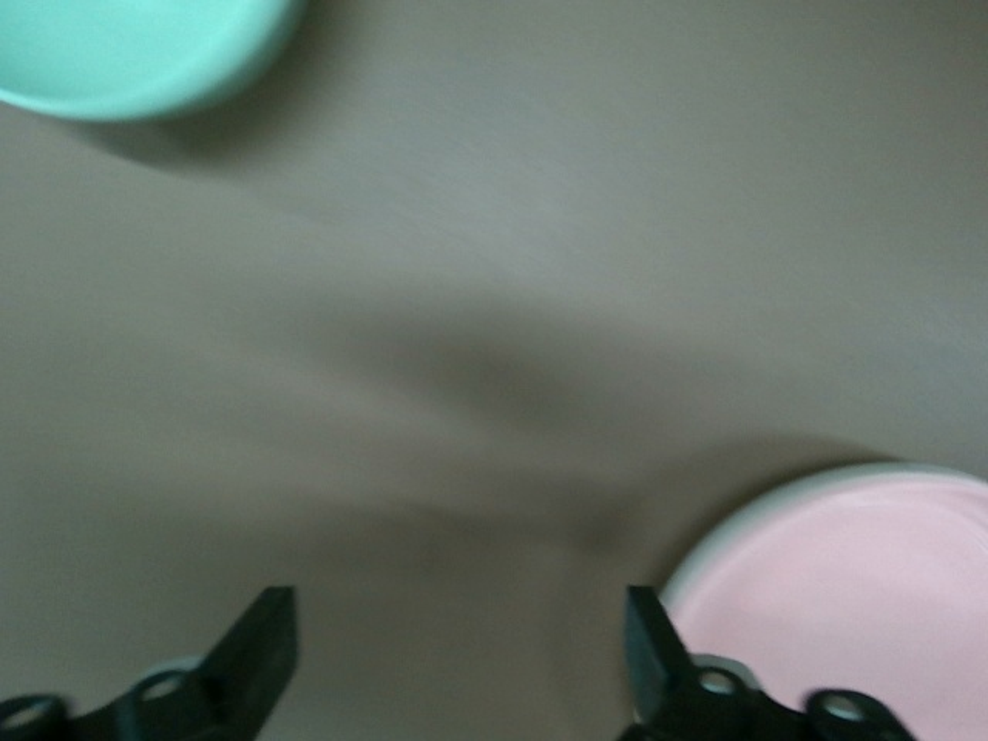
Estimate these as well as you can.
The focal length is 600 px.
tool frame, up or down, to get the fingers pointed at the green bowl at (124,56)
Up.
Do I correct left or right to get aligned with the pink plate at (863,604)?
Right.
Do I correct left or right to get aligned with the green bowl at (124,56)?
Left.
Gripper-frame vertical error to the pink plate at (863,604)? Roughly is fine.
5 centimeters down.
